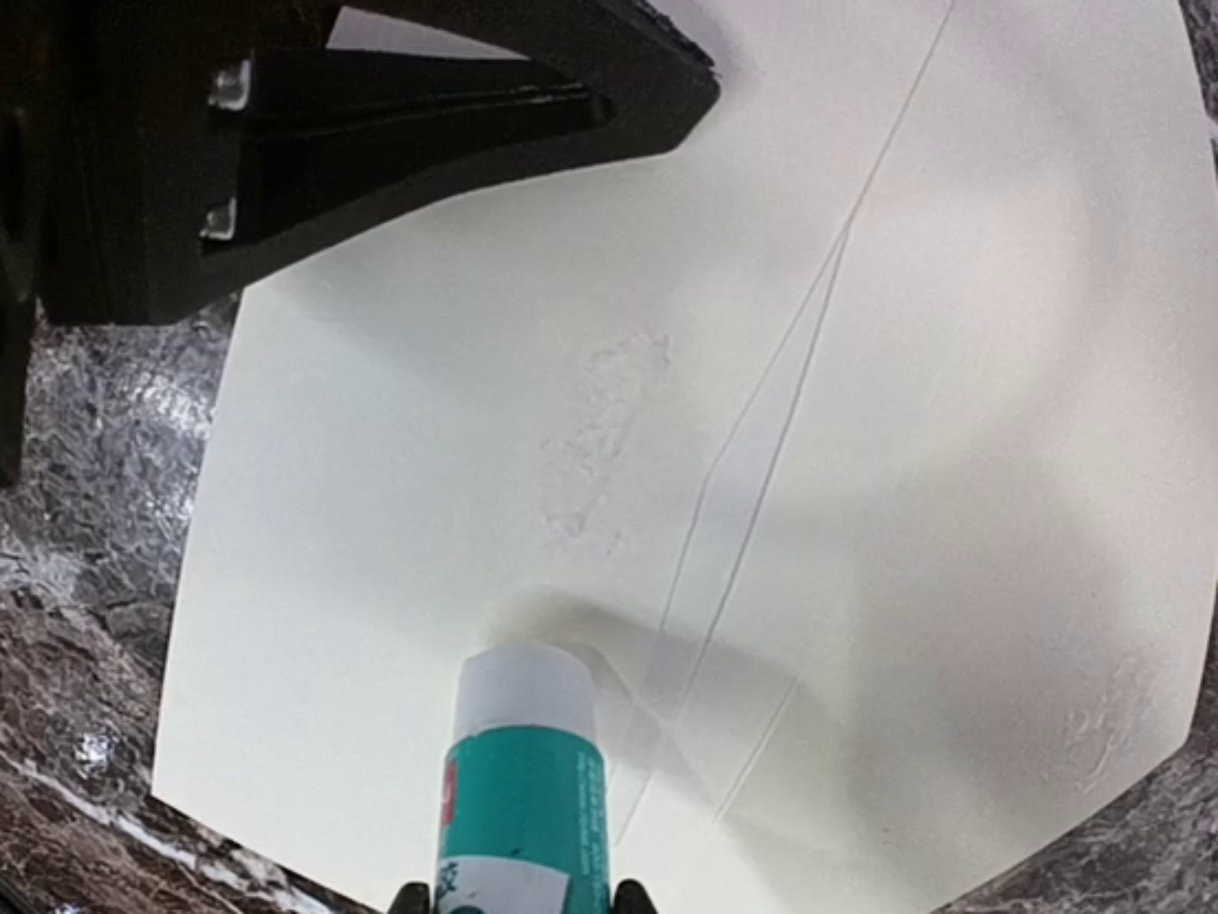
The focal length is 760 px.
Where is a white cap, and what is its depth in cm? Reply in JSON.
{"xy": [525, 683], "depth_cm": 10.2}
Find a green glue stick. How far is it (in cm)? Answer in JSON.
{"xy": [520, 879], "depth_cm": 8.1}
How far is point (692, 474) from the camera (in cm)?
11.2
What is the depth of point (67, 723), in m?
0.159
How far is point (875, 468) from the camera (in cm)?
10.6
